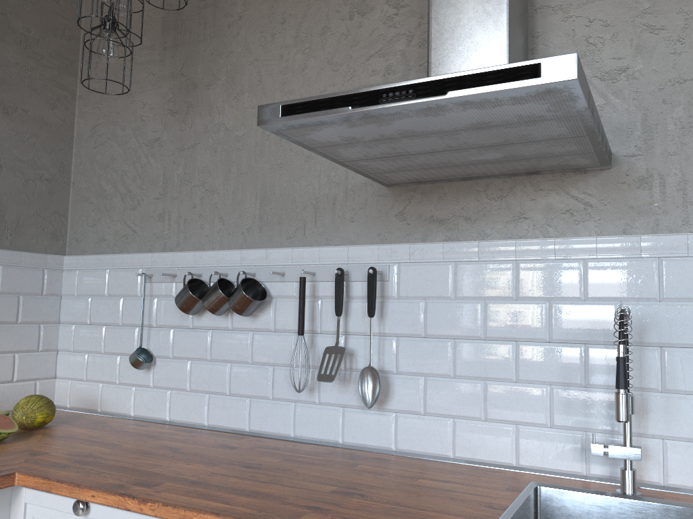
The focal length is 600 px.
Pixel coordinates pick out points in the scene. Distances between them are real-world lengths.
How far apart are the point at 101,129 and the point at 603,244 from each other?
2.20 m

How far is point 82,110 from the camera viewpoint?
109 inches

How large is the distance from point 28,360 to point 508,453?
199 centimetres

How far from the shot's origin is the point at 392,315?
6.33 feet

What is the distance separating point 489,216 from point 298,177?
0.74 m

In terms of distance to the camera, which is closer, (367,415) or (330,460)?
(330,460)

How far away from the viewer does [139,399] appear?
93.8 inches

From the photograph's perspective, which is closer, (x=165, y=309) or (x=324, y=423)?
(x=324, y=423)

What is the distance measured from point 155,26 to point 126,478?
1.93 metres

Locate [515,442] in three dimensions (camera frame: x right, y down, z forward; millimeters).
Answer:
(412, 530, 1728)

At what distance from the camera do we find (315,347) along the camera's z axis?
2045 mm

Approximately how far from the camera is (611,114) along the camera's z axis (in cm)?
173

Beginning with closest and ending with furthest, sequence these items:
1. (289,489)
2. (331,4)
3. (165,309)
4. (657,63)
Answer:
(289,489)
(657,63)
(331,4)
(165,309)

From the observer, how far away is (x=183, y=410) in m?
2.28

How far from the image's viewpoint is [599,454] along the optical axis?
153cm

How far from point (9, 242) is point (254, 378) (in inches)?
48.8

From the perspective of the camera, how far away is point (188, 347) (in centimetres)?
230

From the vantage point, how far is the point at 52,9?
106 inches

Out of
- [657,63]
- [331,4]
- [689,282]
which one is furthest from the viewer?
[331,4]

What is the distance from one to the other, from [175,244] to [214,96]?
618 millimetres

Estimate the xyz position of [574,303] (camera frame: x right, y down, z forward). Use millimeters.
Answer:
(569, 125, 1688)

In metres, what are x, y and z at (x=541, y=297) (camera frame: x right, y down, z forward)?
(0.49, 0.11, 1.73)

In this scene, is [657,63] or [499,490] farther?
[657,63]
